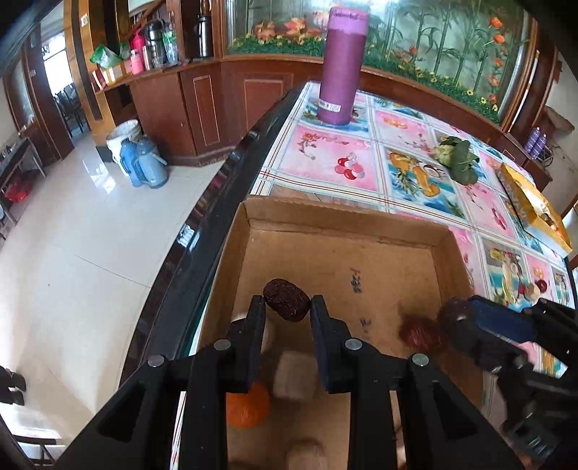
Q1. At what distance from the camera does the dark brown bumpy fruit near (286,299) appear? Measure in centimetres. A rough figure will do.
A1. 12 centimetres

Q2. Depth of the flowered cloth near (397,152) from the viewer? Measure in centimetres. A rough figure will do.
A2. 31 centimetres

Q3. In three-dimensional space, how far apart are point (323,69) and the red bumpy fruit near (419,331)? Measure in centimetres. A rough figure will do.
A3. 38 centimetres

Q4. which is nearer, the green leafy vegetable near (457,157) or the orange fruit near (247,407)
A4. the orange fruit

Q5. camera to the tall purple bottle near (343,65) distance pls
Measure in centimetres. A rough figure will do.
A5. 26 centimetres

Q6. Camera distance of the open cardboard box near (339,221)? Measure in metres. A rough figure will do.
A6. 0.19 metres

